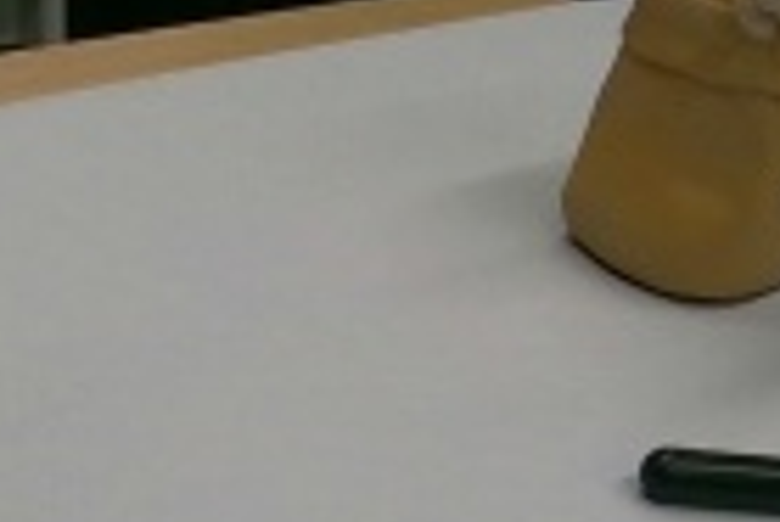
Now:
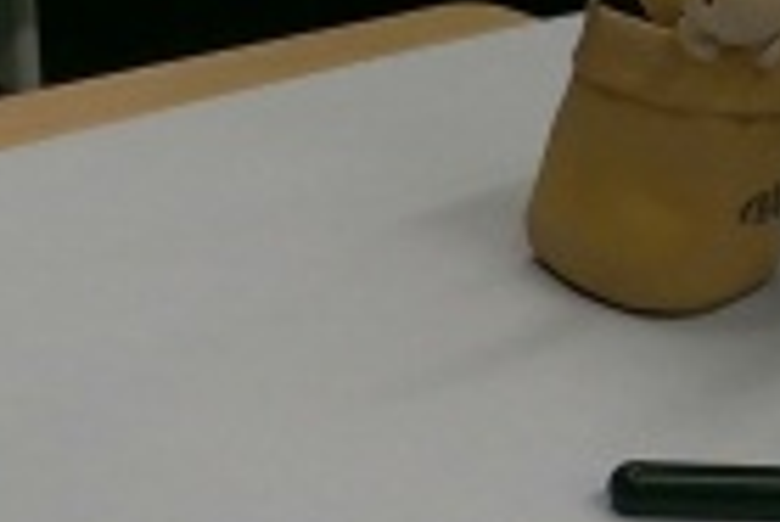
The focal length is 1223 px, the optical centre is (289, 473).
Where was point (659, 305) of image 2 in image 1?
[697, 292]
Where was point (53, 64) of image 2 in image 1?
[79, 21]
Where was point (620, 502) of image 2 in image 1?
[650, 490]
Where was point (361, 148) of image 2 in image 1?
[395, 117]
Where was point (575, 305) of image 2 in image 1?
[610, 289]
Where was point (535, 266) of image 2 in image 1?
[571, 247]
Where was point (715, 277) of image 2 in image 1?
[756, 265]
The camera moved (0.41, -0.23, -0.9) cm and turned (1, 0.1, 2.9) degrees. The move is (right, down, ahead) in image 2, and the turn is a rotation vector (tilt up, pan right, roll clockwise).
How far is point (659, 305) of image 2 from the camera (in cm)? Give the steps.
In image 1: (697, 292)
Lens distortion: small
Without the rotation = (697, 292) rotated by (-1, -0.1, -2.9) degrees = (684, 294)
Parallax in x = 684 - 659 = 25 px
Pixels from centre = 684 - 289 = 395 px
Depth = (focal length · move right - pixels from centre · move ahead) / parallax = (1223 · 0.41 - 395 · (-0.9)) / 25 = (501.43 - (-355.5)) / 25 = 856.93 / 25 = 34.3 cm
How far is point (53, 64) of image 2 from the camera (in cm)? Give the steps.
In image 1: (79, 21)
Lens distortion: small
Without the rotation = (79, 21) rotated by (-1, -0.1, -2.9) degrees = (56, 56)
Parallax in y = 56 - 64 = -8 px, too small to triangulate
Estimated depth ≈ 181.5 cm
